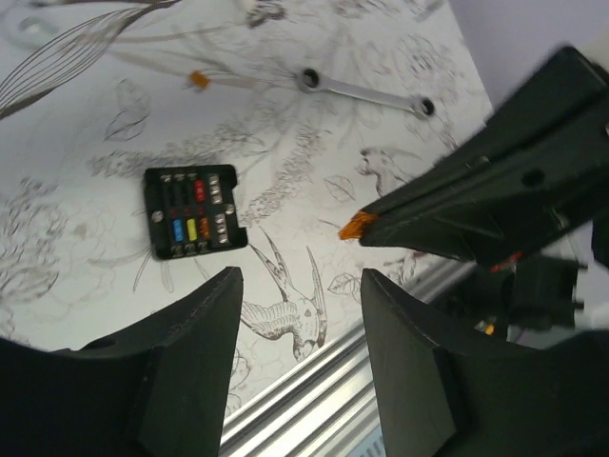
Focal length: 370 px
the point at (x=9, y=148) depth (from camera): 31.8 centimeters
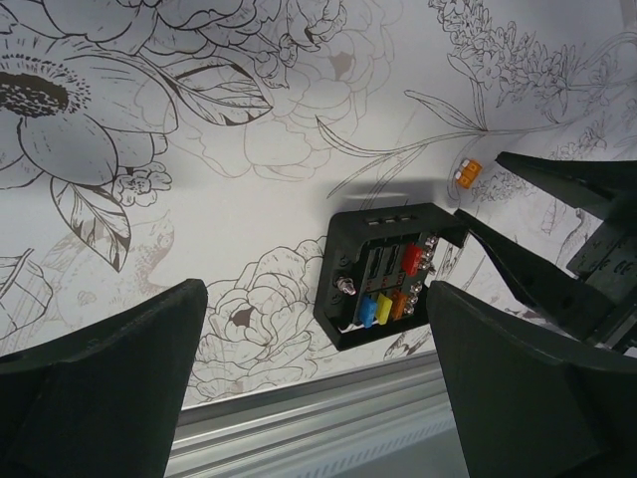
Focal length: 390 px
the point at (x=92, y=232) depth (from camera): 17.2 centimeters
